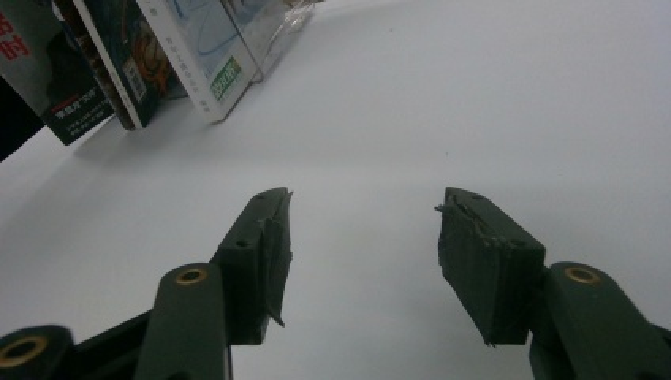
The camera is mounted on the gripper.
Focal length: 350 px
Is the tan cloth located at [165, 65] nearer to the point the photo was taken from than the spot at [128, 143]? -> tan cloth not visible
How far does the spot at [249, 148] lie from the point of view of this shot? -> 24.4 centimetres
is the spot at [310, 201] closer than 12 centimetres to the camera -> nope
Give me the difference in range between the book spines located at [106, 65] and the spot at [462, 311], the first being farther. -> 16.2 centimetres
